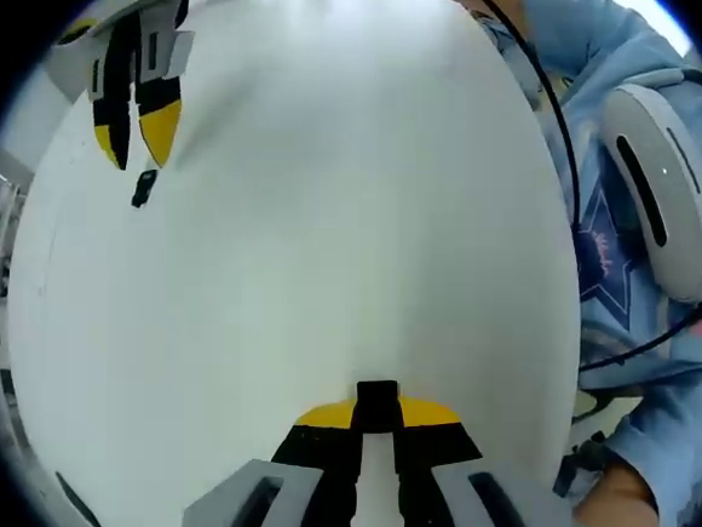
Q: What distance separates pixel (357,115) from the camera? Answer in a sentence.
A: The photo places pixel (357,115) at a depth of 162 mm.
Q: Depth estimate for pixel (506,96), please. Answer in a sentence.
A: Pixel (506,96) sits 172 mm from the camera.
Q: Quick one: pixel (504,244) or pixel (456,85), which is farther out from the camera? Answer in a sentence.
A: Between pixel (456,85) and pixel (504,244), the one lying at greater depth is pixel (456,85).
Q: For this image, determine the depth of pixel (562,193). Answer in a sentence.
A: In camera coordinates, pixel (562,193) has a depth of 146 mm.
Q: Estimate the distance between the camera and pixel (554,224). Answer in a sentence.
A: The depth at pixel (554,224) is 140 mm.
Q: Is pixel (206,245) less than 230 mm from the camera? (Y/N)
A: Y
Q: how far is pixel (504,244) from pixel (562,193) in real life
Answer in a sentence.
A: In the real scene, pixel (562,193) and pixel (504,244) are separated by 85 mm, point to point.
